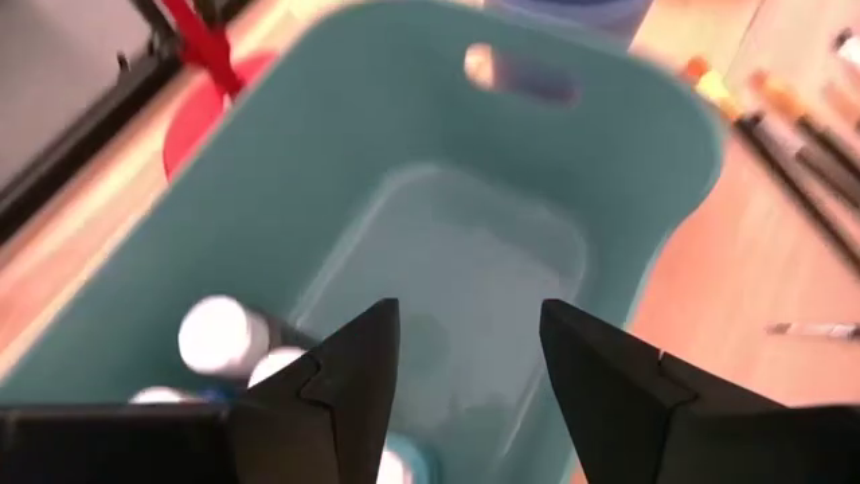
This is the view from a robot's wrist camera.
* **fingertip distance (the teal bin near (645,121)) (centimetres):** 13.3
